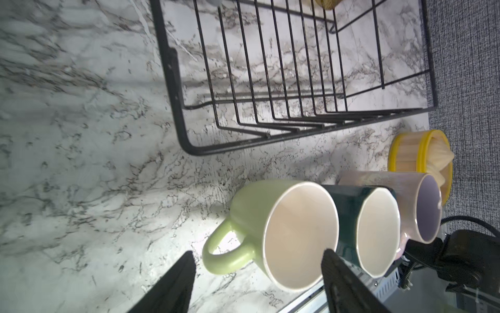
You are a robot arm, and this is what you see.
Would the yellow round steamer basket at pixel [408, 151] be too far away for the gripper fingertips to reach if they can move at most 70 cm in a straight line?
no
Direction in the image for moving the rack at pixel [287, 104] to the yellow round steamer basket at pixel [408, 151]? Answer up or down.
down
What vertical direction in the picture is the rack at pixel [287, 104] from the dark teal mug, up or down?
up
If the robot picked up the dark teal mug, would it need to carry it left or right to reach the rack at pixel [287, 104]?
left
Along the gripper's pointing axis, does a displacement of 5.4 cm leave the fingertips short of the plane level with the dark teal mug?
yes
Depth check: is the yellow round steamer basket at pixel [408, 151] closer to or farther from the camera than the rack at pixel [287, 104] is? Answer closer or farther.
farther
